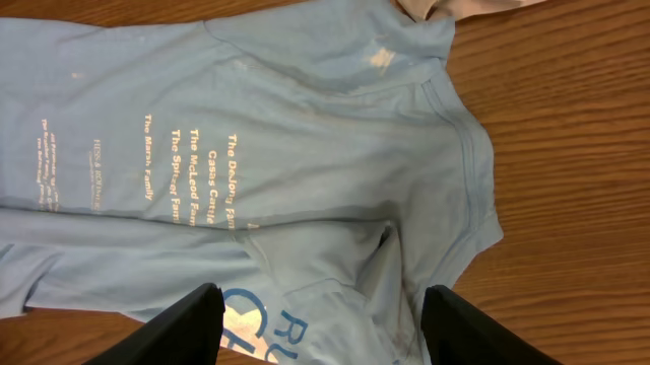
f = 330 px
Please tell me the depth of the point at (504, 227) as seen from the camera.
11.3 in.
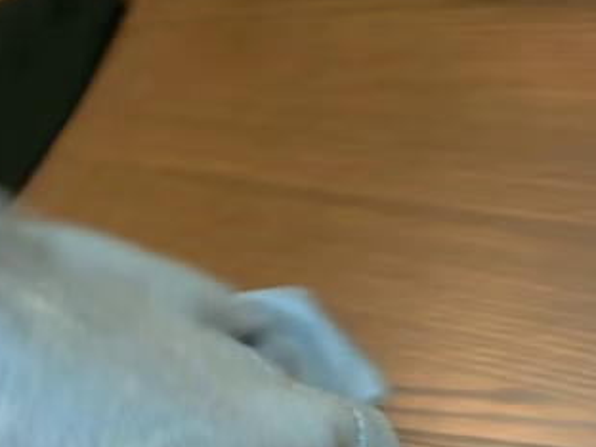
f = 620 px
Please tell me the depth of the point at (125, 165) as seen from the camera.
16.7 in.
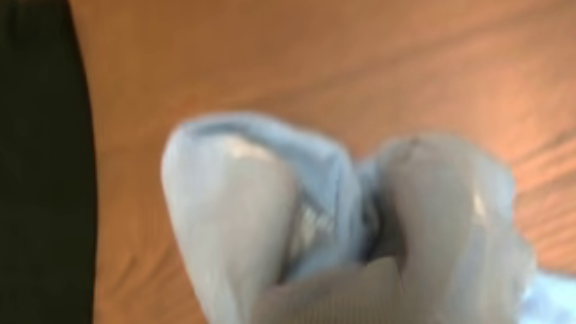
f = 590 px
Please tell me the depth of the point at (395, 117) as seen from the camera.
16.7 in.
